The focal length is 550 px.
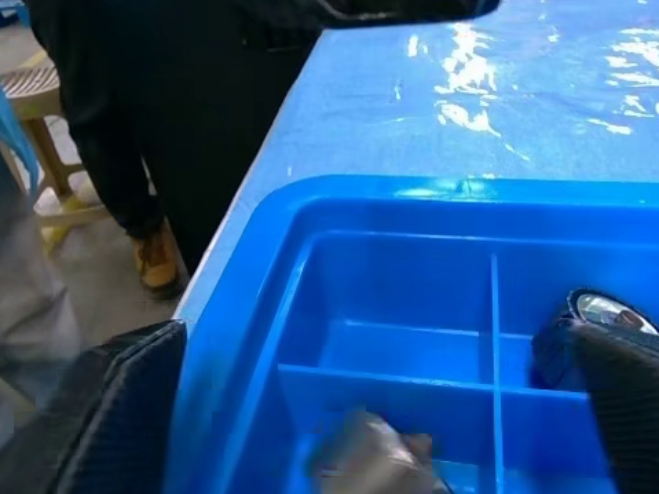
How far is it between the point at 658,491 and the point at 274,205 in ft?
0.382

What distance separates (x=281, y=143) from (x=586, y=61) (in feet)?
0.692

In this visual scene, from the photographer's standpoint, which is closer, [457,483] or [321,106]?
[457,483]

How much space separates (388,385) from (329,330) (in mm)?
50

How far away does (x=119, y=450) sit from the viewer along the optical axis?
6.7 cm

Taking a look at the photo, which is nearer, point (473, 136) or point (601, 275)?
point (601, 275)

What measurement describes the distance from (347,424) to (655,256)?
0.309 ft

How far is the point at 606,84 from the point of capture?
0.334 m

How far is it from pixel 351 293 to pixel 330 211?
2.9 centimetres

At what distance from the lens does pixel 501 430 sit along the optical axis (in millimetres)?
128

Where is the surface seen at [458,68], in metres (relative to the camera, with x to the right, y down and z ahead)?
(0.087, -0.120, 0.375)

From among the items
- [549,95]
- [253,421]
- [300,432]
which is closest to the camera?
[253,421]

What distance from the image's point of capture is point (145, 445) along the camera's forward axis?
0.247ft

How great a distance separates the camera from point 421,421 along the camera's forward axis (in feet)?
0.436

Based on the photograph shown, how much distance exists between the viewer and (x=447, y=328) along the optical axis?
17.3 centimetres

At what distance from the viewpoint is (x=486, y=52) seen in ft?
1.281

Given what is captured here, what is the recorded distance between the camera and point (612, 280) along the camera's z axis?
0.152 m

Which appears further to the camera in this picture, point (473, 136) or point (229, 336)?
point (473, 136)

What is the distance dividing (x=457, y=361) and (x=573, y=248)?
4.6cm

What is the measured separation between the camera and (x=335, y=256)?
167 mm

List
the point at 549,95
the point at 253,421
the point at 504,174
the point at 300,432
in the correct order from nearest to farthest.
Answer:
the point at 253,421, the point at 300,432, the point at 504,174, the point at 549,95

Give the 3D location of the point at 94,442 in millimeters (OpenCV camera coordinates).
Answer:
(-28, 23, 62)

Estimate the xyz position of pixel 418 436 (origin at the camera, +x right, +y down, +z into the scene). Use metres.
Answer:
(0.022, 0.047, 0.134)
